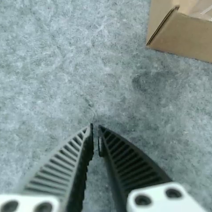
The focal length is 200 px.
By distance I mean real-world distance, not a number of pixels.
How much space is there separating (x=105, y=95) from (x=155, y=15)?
2.74 inches

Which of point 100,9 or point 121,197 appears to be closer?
point 121,197

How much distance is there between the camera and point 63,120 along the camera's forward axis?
0.144 meters

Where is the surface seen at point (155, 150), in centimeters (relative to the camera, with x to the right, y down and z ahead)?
(3.6, 3.3, 14.4)

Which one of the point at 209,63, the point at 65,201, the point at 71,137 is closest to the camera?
the point at 65,201

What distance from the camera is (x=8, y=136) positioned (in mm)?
139

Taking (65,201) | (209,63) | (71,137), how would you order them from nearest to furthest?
(65,201)
(71,137)
(209,63)

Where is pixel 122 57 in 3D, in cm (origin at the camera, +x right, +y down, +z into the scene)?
(1.3, -3.7, 15.6)

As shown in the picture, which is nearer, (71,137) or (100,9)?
(71,137)

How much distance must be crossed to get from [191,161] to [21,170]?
0.390ft

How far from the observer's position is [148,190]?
74mm

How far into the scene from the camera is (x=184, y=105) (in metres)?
0.152

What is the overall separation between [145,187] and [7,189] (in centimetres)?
9.8

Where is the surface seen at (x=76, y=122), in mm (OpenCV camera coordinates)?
(-21, 12, 144)

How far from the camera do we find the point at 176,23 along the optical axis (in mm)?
127

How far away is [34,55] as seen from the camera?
0.497ft

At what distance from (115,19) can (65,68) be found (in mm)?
58

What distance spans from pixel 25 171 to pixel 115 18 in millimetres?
132

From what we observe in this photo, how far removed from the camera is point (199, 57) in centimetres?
15.7

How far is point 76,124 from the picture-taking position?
0.471ft

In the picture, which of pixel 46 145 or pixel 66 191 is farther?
pixel 46 145

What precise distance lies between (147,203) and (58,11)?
0.151 m

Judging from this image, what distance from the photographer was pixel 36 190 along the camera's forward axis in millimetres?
80
